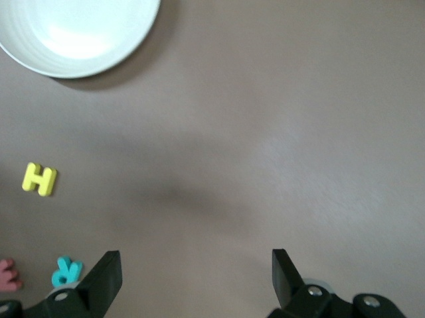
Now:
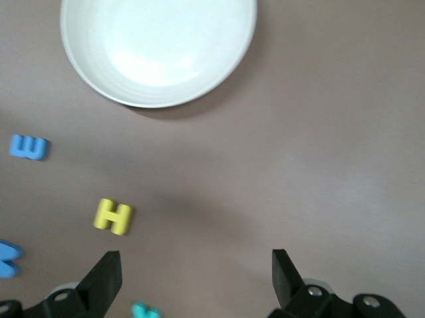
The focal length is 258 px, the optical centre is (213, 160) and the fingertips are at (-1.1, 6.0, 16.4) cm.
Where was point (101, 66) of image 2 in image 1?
[26, 39]
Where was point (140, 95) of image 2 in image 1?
[63, 67]
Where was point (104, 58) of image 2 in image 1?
[29, 31]
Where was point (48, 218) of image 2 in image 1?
out of view
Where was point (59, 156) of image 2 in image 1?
out of view
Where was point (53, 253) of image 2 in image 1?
out of view
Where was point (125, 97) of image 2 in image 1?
[48, 69]
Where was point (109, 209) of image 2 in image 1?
[36, 172]
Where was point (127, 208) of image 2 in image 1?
[50, 171]
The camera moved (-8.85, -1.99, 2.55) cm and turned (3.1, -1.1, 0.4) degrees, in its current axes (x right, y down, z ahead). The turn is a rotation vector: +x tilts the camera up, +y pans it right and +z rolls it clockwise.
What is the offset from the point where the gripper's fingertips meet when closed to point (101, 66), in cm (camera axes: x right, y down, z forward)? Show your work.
Same point in image 1: (26, 39)
Lens distortion: small
Corrected for the turn = (26, 39) rotated by (-3.1, 1.1, -0.4) degrees = (37, 58)
Parallax in x = 37 - 101 = -64 px
Pixels from centre = 37 - 213 = -176 px
Depth = (focal length * move right - pixels from centre * move ahead) / parallax = (258 * (-8.85) - (-176) * 2.55) / (-64) = (-2283.3 - (-448.8)) / (-64) = -1834.5 / (-64) = 28.7 cm
Right of the camera = (x - centre x) * depth / focal length = (101 - 213) * 28.7 / 258 = -12.5 cm
Down from the camera = (y - centre y) * depth / focal length = (66 - 160) * 28.7 / 258 = -10.5 cm
Offset = (right, down, depth) - fingertips = (-12.5, -10.5, 28.7) - (-1.1, 6.0, 16.4) = (-11.4, -16.5, 12.3) cm
If I closed now, would that point be between the fingertips? no
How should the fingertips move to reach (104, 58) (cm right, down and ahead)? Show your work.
Same point in image 1: (29, 31)
Lens distortion: small
Corrected for the turn = (29, 31) rotated by (-3.1, 1.1, -0.4) degrees = (40, 51)
Parallax in x = 40 - 104 = -64 px
Pixels from centre = 40 - 213 = -173 px
Depth = (focal length * move right - pixels from centre * move ahead) / parallax = (258 * (-8.85) - (-173) * 2.55) / (-64) = (-2283.3 - (-441.15)) / (-64) = -1842.15 / (-64) = 28.8 cm
Right of the camera ~ -12.3 cm
Down from the camera ~ -11.5 cm
Offset = (right, down, depth) - fingertips = (-12.3, -11.5, 28.8) - (-1.1, 6.0, 16.4) = (-11.2, -17.5, 12.4) cm
If I closed now, would that point be between the fingertips? no
